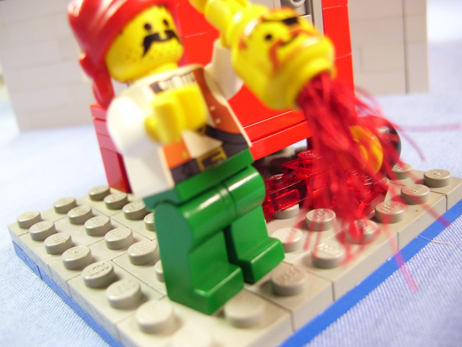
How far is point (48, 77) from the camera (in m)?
0.204
